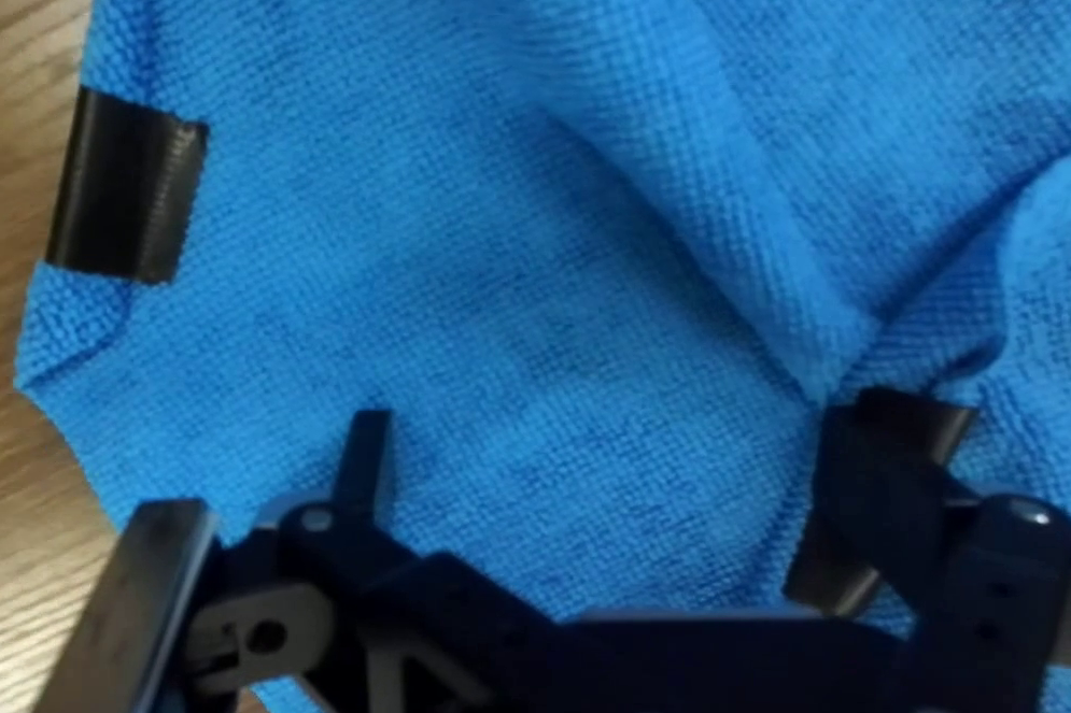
**Say the depth of the black tape strip at (136, 150). Write numbers in words.**
One hundred forty-one millimetres

**What's the length of the vector from the blue cloth at (623, 203) to the black tape strip at (136, 150)? Write numbers in words.**
Eighty-nine millimetres

**How long is the black tape strip at (136, 150) in reality? Write numbers in words.**
Thirty-one millimetres

**What's the depth to the blue cloth at (623, 203)? Write numbers in words.**
One hundred forty-nine millimetres

